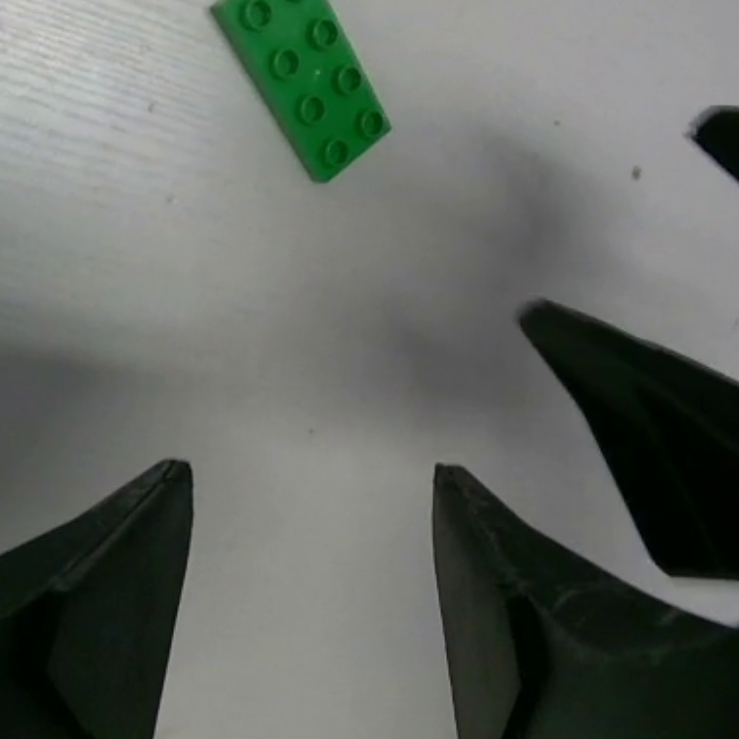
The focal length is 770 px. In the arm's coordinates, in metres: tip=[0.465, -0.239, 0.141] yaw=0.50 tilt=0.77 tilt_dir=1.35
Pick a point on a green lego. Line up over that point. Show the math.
Green lego: pixel (279, 24)
Going straight down, the gripper lands at: (119, 342)
Offset right in the picture ≈ 0.053 m
Offset up in the picture ≈ 0.095 m
Picture right, in the arm's axes = (cos(yaw), sin(yaw)) = (cos(0.50), sin(0.50)) = (0.878, 0.479)
Picture up, in the arm's axes = (-sin(yaw), cos(yaw)) = (-0.479, 0.878)
Move = offset right * picture right + offset up * picture up = 0.053 * (0.878, 0.479) + 0.095 * (-0.479, 0.878) = (0.001, 0.109) m
New position = tip + move = (0.465, -0.239) + (0.001, 0.109) = (0.466, -0.130) m
Length of the move = sqrt(0.001^2 + 0.109^2) = 0.109 m
Lined up before the move (within 0.02 m)? 0.109 >= 0.02, so no
